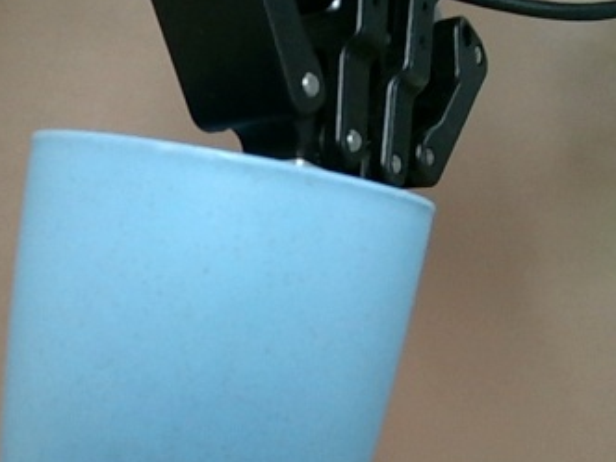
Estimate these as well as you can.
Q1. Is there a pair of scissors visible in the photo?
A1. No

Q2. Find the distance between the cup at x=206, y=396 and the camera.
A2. 4.0 in.

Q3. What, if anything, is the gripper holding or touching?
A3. The rim of a light blue cup

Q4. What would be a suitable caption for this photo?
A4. Black robotic gripper at a blue cup's rim

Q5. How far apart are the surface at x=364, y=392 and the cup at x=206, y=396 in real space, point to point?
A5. 1.1 in

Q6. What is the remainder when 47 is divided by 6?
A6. The remainder when 47 is divided by 6 is 5.

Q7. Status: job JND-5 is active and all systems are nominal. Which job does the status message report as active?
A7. The status message reports that job JND-5 is active.

